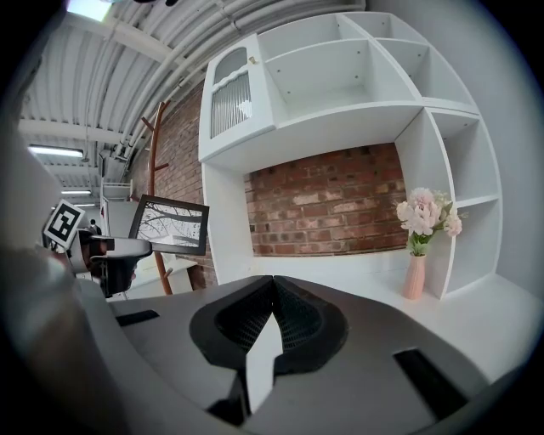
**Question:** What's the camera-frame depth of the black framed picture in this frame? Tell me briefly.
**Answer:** Its depth is about 22.6 cm.

